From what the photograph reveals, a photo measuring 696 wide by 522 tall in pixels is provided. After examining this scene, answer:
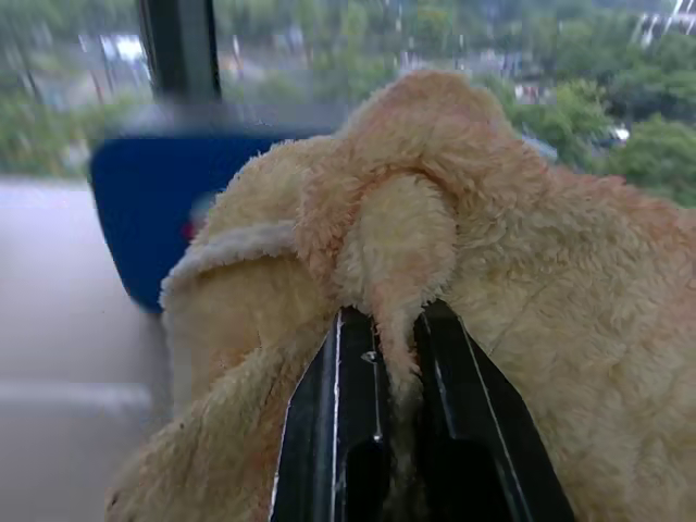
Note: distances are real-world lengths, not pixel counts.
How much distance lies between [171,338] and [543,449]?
95mm

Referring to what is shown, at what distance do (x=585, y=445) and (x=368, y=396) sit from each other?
45 mm

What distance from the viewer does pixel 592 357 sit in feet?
0.280

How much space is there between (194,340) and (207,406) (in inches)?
1.23

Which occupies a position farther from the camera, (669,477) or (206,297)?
(206,297)

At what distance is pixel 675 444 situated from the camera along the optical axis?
0.077m

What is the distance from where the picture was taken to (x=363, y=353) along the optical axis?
71 mm

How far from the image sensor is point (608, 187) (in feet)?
0.324

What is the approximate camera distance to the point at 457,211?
0.092 metres

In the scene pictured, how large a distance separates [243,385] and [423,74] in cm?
8.2

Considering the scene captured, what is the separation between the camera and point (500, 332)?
3.41 inches

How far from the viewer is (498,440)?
61 mm

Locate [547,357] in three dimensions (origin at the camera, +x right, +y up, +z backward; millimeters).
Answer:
(41, -19, -85)

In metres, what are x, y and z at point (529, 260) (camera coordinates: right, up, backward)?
(0.041, 0.000, -0.094)

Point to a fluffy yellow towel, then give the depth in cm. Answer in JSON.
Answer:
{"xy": [522, 250], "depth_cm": 9.4}

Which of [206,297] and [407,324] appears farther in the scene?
[206,297]

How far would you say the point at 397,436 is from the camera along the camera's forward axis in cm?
7.2

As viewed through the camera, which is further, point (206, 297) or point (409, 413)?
point (206, 297)
